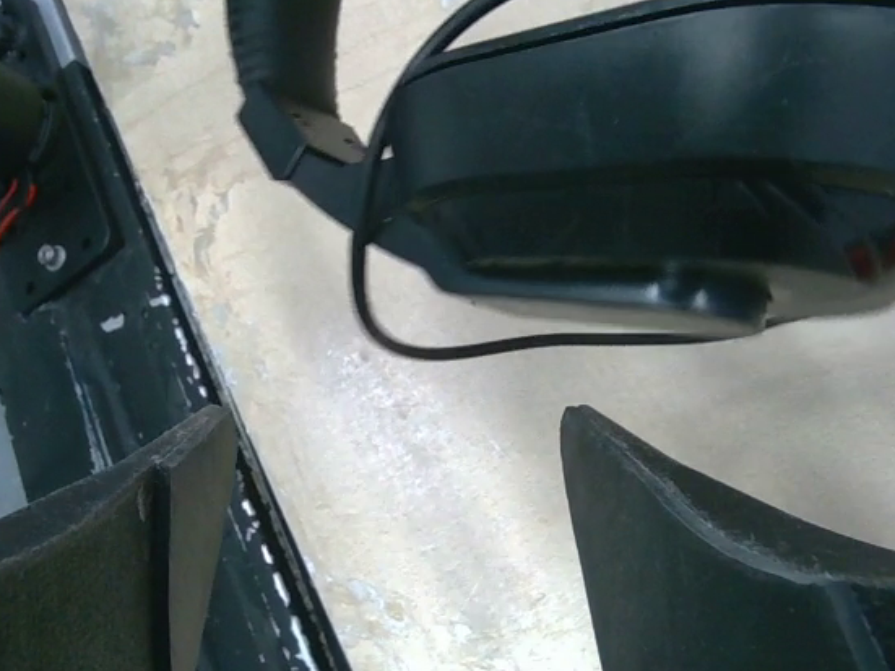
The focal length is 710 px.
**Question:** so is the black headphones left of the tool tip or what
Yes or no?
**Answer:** No

